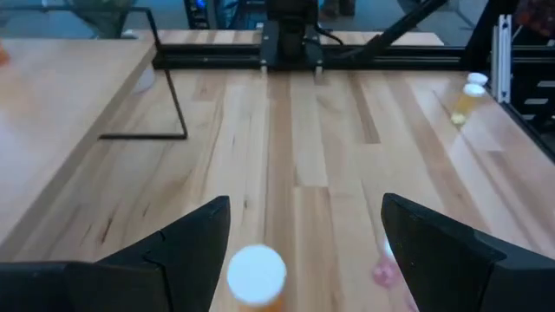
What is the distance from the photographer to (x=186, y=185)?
1.172 ft

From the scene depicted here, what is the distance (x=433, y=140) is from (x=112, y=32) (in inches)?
20.80

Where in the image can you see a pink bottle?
[381, 273]

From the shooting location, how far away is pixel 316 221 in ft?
1.05

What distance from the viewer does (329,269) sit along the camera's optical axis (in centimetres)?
28.4

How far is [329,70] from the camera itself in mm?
561

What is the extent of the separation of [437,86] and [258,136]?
14.12 inches

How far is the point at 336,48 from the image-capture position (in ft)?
1.90

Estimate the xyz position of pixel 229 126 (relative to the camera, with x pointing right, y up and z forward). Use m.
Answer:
(-0.079, 0.050, 0.438)

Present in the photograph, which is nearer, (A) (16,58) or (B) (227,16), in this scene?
(A) (16,58)

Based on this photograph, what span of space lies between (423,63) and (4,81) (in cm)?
62.9

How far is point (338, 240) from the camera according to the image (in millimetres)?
305

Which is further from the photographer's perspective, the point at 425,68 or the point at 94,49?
the point at 425,68

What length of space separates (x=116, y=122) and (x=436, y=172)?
1.578 ft

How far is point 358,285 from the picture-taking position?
0.27m

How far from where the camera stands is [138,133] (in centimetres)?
42.6

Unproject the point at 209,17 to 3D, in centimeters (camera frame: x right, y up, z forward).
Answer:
(-50.8, 101.3, 200.3)

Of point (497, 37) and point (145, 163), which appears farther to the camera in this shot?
point (497, 37)
